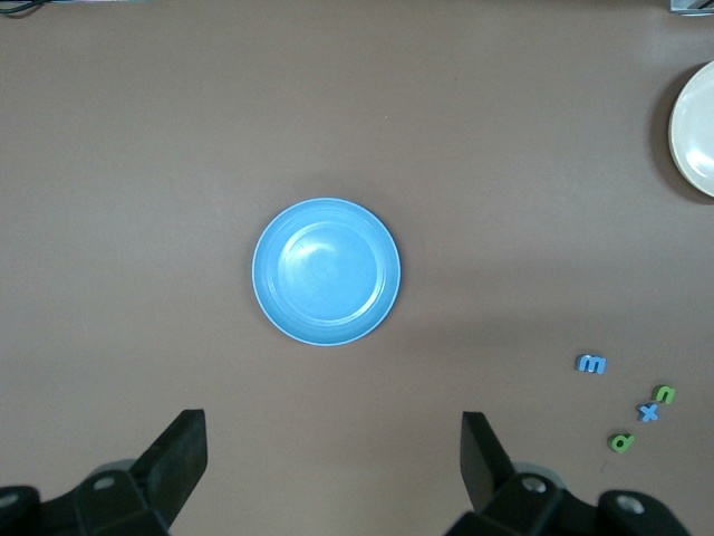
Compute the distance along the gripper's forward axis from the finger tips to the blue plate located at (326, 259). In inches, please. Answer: 17.5 inches.
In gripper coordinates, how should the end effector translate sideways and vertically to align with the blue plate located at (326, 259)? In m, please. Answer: 0.038 meters to the left, 0.042 meters up.
